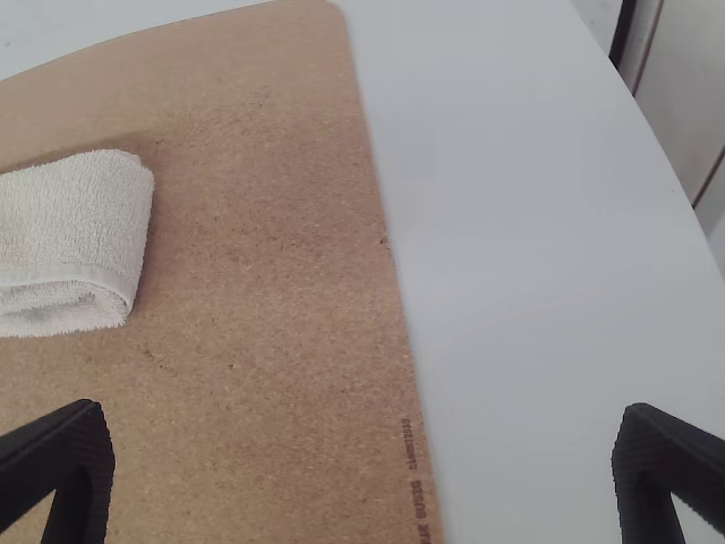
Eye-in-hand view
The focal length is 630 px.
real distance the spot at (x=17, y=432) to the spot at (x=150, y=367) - 22.6 centimeters
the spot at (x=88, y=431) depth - 9.1 centimeters
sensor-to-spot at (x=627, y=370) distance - 27.8 centimeters
